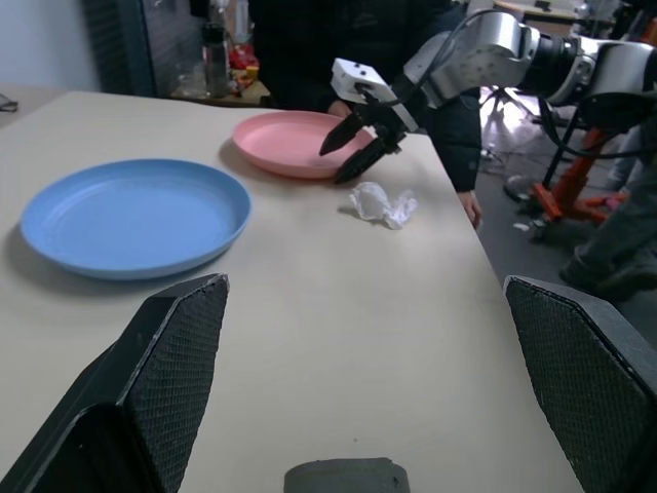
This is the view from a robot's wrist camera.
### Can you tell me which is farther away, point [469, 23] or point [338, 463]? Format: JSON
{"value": "point [469, 23]"}

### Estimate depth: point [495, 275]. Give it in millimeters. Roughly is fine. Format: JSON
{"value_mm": 365}

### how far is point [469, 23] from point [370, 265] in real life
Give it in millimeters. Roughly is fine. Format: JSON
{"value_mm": 264}

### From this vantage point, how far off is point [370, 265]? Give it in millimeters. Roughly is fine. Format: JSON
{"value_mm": 361}

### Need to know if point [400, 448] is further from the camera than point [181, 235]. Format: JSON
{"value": false}

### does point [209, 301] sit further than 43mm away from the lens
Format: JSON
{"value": true}

